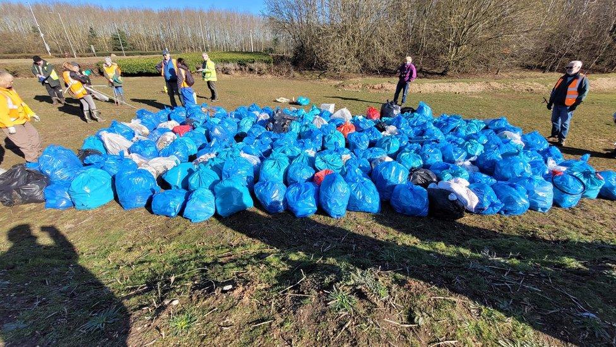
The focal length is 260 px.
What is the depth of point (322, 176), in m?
3.89
